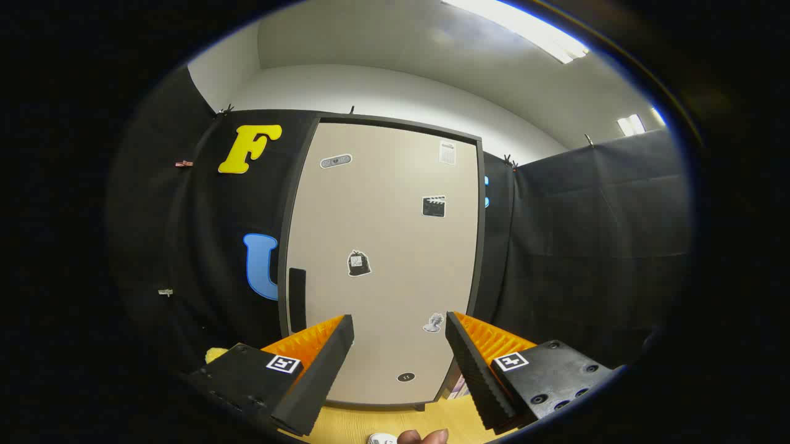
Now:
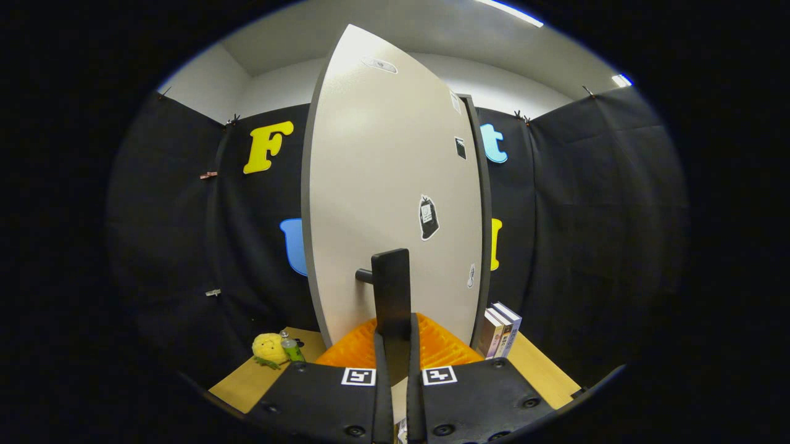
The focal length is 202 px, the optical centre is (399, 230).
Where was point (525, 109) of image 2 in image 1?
[515, 154]
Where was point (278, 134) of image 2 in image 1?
[263, 137]
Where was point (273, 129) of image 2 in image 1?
[260, 130]
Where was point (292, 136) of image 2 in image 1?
[277, 142]
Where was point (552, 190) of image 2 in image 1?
[523, 239]
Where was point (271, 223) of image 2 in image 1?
[235, 233]
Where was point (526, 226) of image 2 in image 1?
[495, 271]
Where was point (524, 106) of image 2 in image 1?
[515, 150]
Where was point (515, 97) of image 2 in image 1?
[508, 140]
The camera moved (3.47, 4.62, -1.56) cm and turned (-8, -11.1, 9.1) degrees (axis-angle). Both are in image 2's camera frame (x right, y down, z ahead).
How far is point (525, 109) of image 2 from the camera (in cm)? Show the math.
In image 1: (515, 154)
Lens distortion: too large to triangulate
Depth by eye ≈ 86.8 cm
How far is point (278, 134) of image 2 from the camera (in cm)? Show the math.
In image 1: (263, 137)
Lens distortion: too large to triangulate
Depth by eye ≈ 78.3 cm
